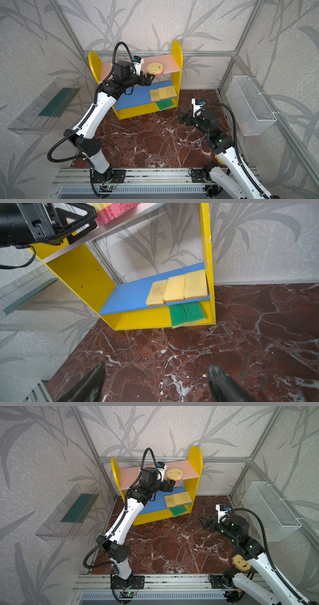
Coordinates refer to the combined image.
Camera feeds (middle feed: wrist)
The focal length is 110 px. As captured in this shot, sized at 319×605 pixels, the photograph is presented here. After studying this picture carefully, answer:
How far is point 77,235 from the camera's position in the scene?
27.1 cm

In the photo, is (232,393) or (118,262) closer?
(232,393)

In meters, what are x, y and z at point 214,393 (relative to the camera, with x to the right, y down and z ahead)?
(0.044, 0.063, 0.083)

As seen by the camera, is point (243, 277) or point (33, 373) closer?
point (243, 277)

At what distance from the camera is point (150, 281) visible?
545 mm

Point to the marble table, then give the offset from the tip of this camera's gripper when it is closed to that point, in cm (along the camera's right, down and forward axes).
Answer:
(259, 340), offset (31.9, 5.7, 24.9)

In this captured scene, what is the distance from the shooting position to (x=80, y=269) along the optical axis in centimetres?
48.9

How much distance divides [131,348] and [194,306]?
0.330 metres

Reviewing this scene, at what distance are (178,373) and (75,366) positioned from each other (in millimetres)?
530

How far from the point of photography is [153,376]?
396 mm

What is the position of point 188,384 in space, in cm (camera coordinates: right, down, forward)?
(10.3, 23.0, 34.2)

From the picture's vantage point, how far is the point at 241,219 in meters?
0.391

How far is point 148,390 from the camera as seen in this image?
37.1cm

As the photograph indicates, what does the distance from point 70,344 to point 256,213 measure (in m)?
1.067

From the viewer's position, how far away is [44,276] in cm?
58.3

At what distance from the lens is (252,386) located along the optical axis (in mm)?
286

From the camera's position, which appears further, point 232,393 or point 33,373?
point 33,373

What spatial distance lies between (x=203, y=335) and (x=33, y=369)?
851 mm
